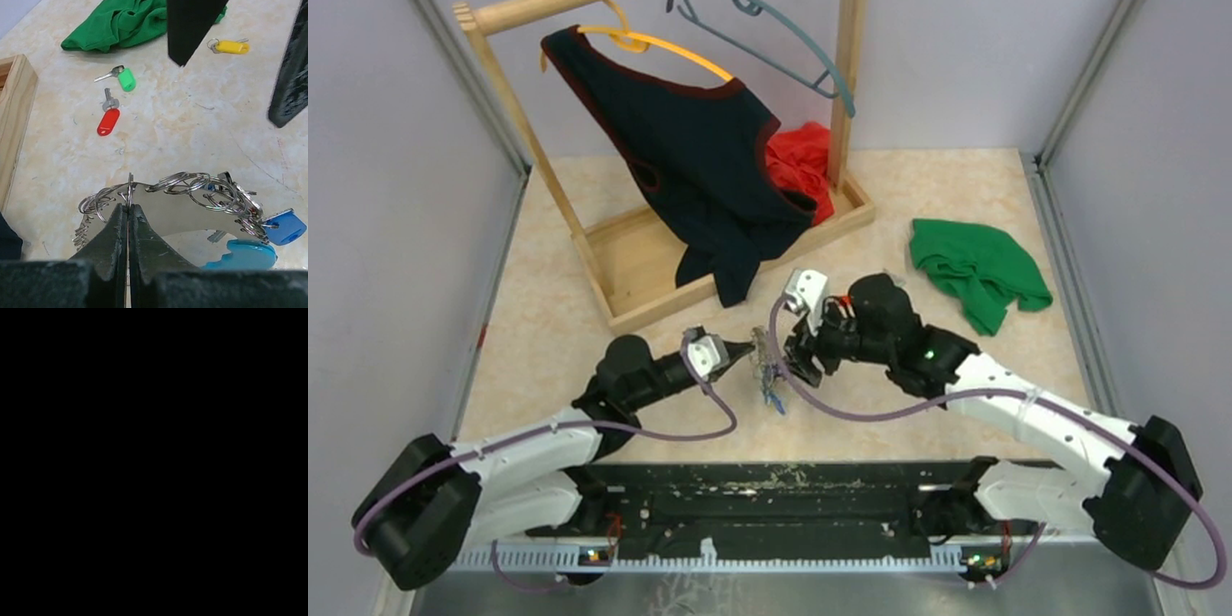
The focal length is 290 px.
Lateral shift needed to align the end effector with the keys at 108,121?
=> 31 millimetres left.
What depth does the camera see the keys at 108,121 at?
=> Around 401 millimetres.
